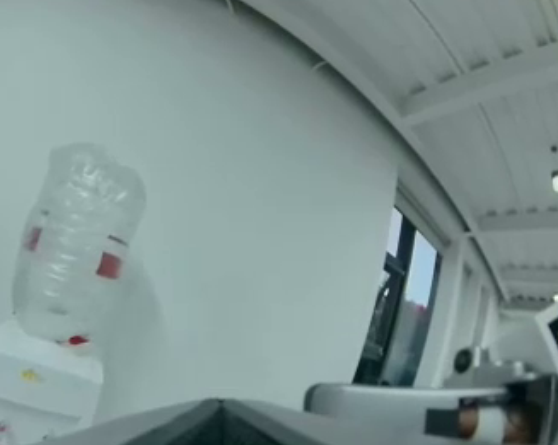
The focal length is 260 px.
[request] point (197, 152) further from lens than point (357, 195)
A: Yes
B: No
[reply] B: No
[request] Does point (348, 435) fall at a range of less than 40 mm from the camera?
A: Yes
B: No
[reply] B: No
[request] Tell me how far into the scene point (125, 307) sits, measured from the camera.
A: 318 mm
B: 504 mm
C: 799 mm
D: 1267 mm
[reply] C: 799 mm
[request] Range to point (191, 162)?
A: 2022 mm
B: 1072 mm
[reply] B: 1072 mm
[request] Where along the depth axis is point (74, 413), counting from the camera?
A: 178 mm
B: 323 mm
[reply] B: 323 mm
